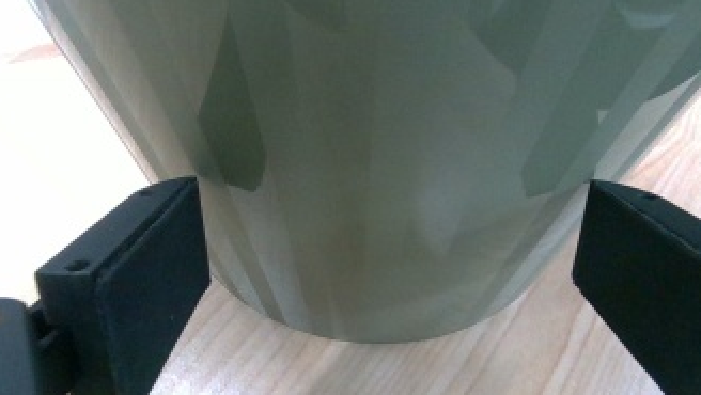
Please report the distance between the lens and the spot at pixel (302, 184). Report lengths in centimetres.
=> 9
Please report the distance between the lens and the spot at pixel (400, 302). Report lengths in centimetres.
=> 13
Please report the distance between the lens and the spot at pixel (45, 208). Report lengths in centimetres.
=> 19
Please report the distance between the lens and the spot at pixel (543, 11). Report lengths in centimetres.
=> 6
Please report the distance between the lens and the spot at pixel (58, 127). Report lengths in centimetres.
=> 22
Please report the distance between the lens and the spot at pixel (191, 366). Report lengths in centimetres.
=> 15
